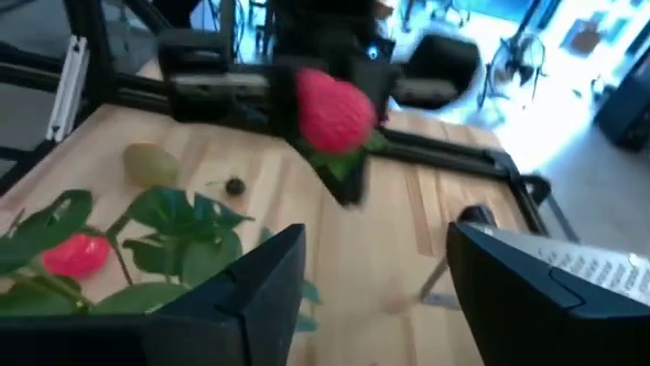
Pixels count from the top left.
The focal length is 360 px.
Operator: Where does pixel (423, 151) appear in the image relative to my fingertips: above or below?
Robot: above
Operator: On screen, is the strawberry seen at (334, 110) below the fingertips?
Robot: no
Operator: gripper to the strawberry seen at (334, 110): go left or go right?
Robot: left
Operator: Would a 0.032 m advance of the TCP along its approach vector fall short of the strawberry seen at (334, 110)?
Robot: yes
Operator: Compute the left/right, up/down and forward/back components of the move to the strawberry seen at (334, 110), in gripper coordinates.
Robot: left: 0.018 m / up: 0.030 m / forward: 0.055 m
